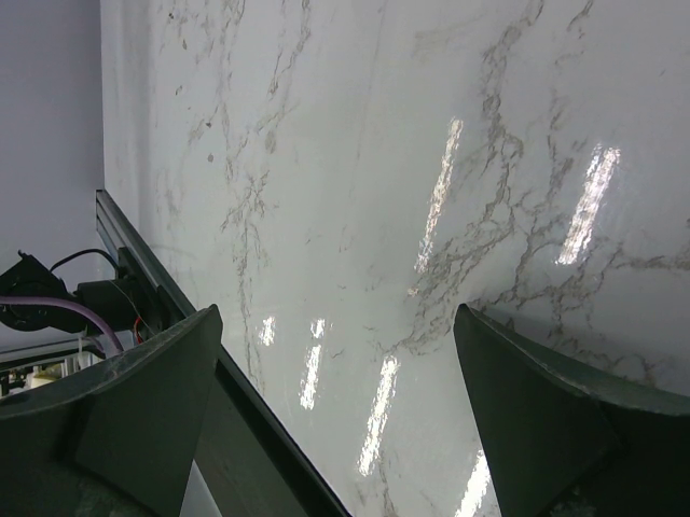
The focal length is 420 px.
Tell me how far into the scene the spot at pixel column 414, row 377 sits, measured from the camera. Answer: Roughly 17.5 cm
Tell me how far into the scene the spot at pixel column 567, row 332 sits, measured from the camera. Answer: Roughly 12.4 cm
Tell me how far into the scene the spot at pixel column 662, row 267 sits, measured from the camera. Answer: Roughly 10.4 cm
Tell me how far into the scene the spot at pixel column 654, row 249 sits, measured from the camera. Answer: Roughly 10.5 cm
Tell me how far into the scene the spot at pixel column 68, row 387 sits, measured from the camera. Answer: Roughly 8.2 cm
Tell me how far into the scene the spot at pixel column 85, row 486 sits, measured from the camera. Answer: Roughly 7.3 cm
